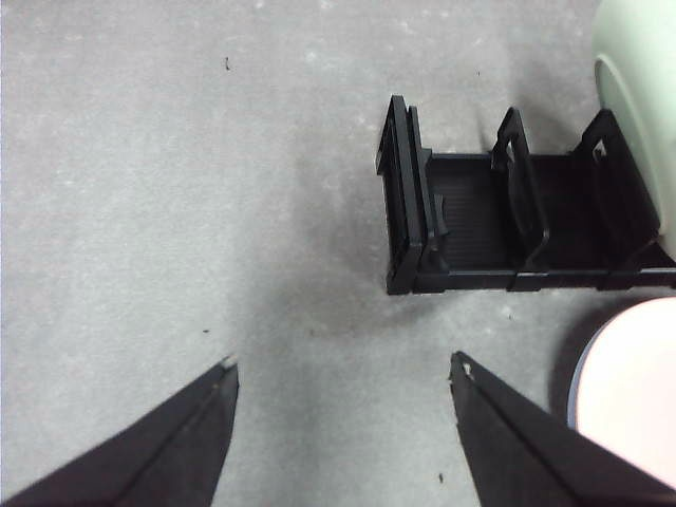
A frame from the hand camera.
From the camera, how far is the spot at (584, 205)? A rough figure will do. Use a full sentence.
The camera sees the spot at (584, 205) at a depth of 0.38 m.

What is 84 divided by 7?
12

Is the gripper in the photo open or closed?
It is open

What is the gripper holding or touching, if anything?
Nothing

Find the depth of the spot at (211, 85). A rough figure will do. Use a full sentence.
Relative to the camera, the spot at (211, 85) sits at a depth of 0.43 m.

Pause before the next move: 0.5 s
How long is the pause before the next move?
The pause before the next move is 0.5 s.

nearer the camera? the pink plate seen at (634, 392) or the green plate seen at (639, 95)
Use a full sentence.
Between the pink plate seen at (634, 392) and the green plate seen at (639, 95), the one more in the foreground is the green plate.

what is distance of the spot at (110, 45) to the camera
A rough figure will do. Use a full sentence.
The spot at (110, 45) appears at a camera distance of 0.44 m.

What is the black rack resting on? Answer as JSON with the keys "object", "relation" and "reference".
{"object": "black rack", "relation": "on", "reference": "grey surface"}

